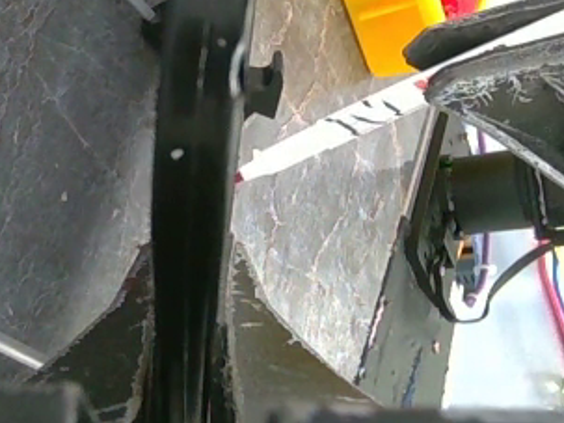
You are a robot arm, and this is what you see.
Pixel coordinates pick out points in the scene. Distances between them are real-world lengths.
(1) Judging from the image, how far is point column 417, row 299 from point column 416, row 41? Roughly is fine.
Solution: 13 inches
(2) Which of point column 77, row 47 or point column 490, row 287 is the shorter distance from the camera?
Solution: Point column 77, row 47
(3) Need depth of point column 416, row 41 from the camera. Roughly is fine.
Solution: 9 inches
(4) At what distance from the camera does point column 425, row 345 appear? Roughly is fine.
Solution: 21 inches
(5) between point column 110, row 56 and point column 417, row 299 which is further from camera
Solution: Point column 417, row 299
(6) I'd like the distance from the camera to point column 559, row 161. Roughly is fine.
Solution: 10 inches
